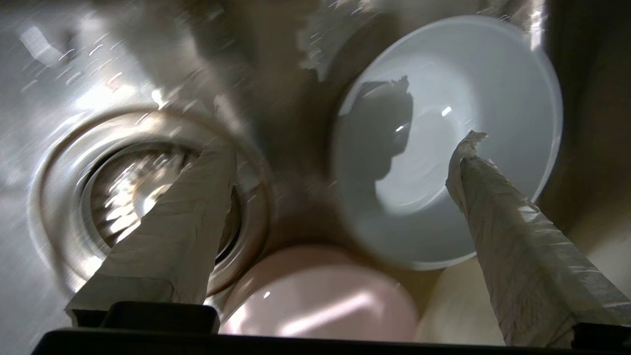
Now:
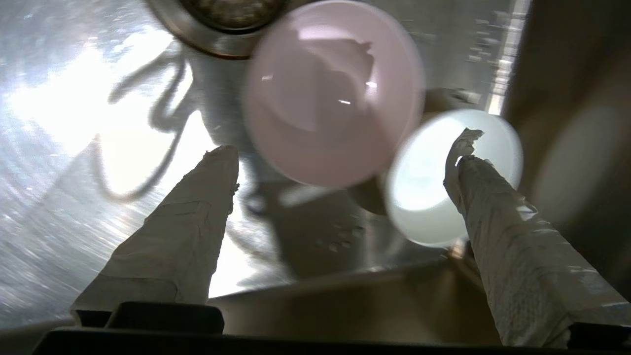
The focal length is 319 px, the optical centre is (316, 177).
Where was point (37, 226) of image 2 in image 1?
out of view
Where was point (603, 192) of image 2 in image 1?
out of view
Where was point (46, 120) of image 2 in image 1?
out of view
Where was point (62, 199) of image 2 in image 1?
out of view
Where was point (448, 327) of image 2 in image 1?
out of view
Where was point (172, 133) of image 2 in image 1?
out of view
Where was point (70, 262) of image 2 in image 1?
out of view
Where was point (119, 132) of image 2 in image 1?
out of view
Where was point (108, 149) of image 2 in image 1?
out of view
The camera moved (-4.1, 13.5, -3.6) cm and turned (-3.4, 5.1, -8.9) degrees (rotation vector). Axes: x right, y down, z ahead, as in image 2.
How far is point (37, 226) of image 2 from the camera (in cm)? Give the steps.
Match in image 1: out of view, so can't triangulate
Depth: about 23.0 cm
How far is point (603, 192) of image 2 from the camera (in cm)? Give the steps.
Match in image 1: out of view, so can't triangulate
Depth: about 22.3 cm
